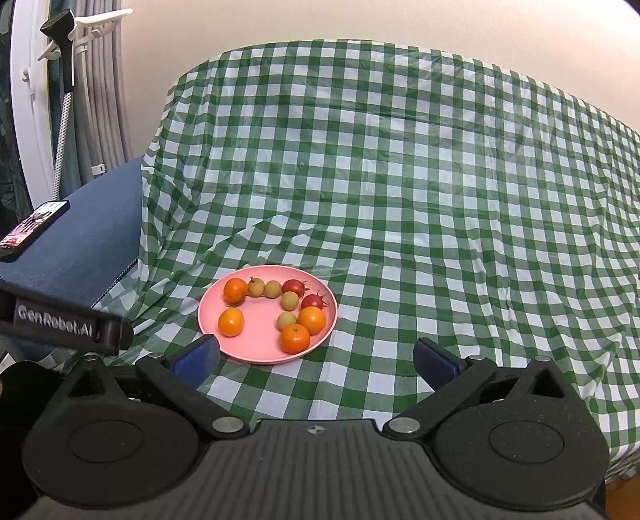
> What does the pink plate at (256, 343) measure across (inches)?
7.7 in or so.
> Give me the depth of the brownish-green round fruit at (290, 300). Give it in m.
That's 0.435 m.
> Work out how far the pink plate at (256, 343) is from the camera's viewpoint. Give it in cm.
38.4 cm from the camera.
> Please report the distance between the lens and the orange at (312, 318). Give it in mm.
I'd estimate 389 mm.
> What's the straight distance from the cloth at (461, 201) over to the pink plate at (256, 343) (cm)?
Approximately 53.5 cm.
